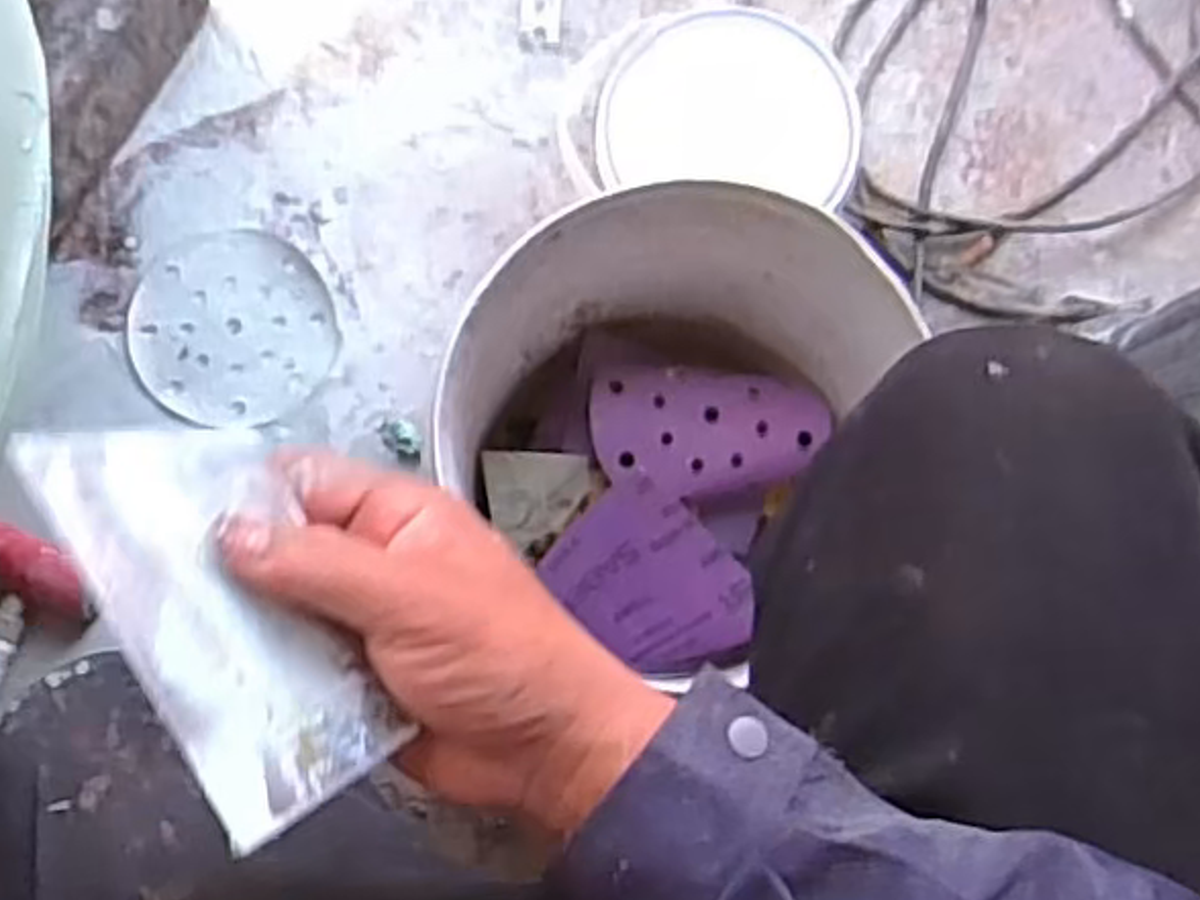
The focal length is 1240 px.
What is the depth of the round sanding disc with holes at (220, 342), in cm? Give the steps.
Endpoints: (123, 329), (341, 329)
Actual span: about 15.3 cm
Apparent span = 341 - 123 = 218 px
Depth = focal length * actual span / apparent span = 1240 * 15.3 / 218 = 87.0 cm
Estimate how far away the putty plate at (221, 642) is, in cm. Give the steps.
Endpoints: (35, 433), (275, 841)
Actual span: about 14.4 cm
Apparent span = sqrt((275 - 35)^2 + (841 - 433)^2) = 473 px
Depth = focal length * actual span / apparent span = 1240 * 14.4 / 473 = 37.8 cm
